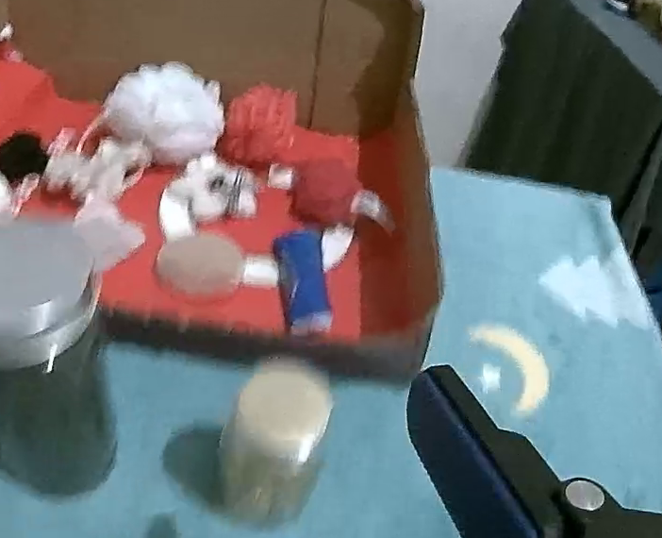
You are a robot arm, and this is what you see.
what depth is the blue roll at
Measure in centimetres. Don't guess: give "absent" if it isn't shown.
33.5 centimeters
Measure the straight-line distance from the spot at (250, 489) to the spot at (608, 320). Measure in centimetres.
28.5 centimeters
